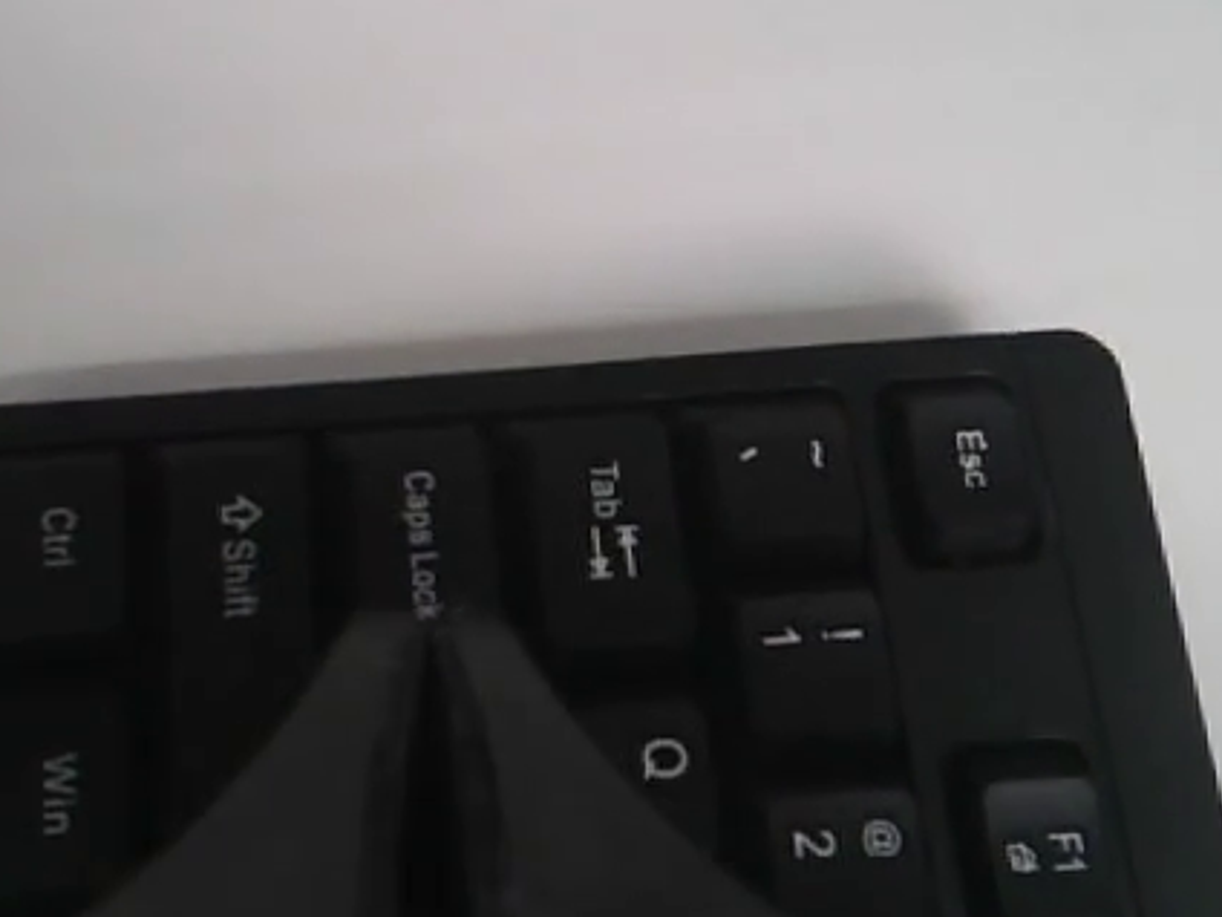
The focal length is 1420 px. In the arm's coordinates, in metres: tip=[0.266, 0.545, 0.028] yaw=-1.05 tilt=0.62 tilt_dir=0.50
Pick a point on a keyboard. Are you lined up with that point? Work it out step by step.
Keyboard: at (53, 543)
Going straight down, the gripper lands at: (410, 784)
Gap right in the picture ≈ -0.037 m
Gap up in the picture ≈ 0.022 m
Picture right, in the arm's axes = (cos(yaw), sin(yaw)) = (cos(-1.05), sin(-1.05)) = (0.498, -0.867)
Picture up, in the arm's axes = (-sin(yaw), cos(yaw)) = (0.867, 0.498)
Move = gap right * picture right + gap up * picture up = -0.037 * (0.498, -0.867) + 0.022 * (0.867, 0.498) = (0.001, 0.043) m
Goal = tip + move = (0.266, 0.545) + (0.001, 0.043) = (0.267, 0.588) m
Distance to move = sqrt(0.001^2 + 0.043^2) = 0.043 m
Lined up (within 0.02 m)? 0.043 >= 0.02, so no
